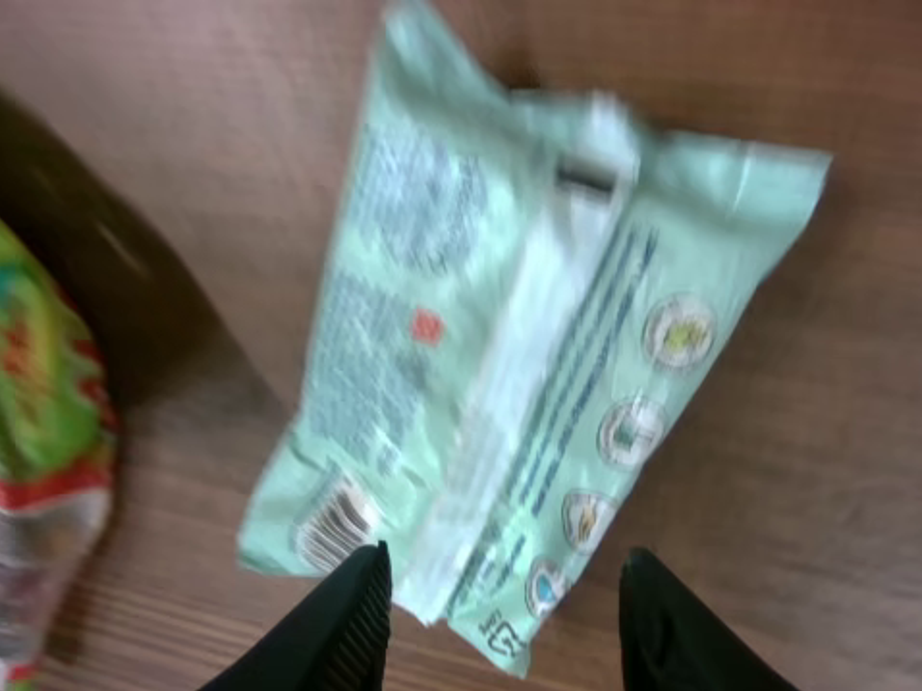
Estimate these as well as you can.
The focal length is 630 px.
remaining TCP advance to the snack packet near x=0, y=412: 6.2 centimeters
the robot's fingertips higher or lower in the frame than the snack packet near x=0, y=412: lower
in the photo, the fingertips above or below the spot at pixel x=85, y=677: above
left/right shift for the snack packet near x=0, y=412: left 12.7 centimeters
